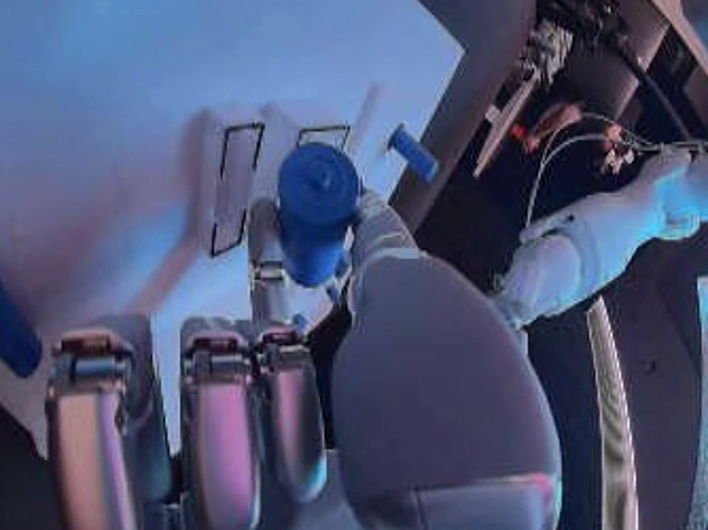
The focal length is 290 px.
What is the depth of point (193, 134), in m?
0.10
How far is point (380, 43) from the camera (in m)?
0.14
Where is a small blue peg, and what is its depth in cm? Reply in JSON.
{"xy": [412, 157], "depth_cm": 21.8}
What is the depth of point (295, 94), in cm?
12.4
